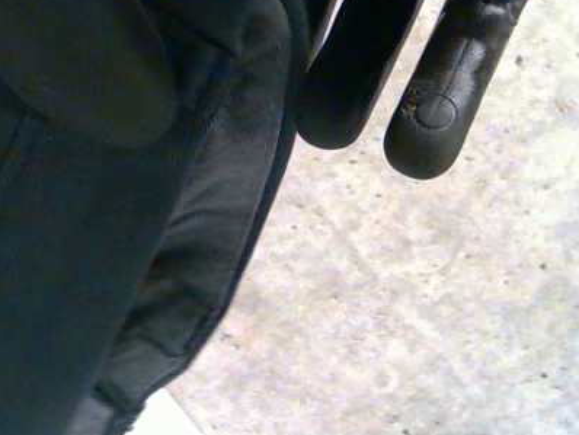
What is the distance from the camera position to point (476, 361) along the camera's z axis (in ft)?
2.398

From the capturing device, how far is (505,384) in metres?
0.734

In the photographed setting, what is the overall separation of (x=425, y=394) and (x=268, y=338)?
0.204 metres

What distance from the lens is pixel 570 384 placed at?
0.730m

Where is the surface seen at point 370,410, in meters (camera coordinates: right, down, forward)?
(0.099, 0.239, 0.746)

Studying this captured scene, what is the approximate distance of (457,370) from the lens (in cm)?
73.4

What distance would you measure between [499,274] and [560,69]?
25.1 centimetres

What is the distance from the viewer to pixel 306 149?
69.6 centimetres

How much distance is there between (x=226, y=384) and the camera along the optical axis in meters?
0.748

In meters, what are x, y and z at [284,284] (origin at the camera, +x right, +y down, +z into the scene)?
(-0.007, 0.082, 0.725)

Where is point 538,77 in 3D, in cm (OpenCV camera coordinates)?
(29.0, -16.3, 67.4)

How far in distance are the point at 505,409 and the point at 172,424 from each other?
0.406 metres

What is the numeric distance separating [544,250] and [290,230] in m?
0.302

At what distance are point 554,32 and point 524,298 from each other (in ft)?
1.034

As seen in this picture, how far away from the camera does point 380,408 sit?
0.745 meters

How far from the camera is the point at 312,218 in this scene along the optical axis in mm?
711

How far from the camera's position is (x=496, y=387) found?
2.412 ft

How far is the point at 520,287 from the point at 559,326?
66 mm
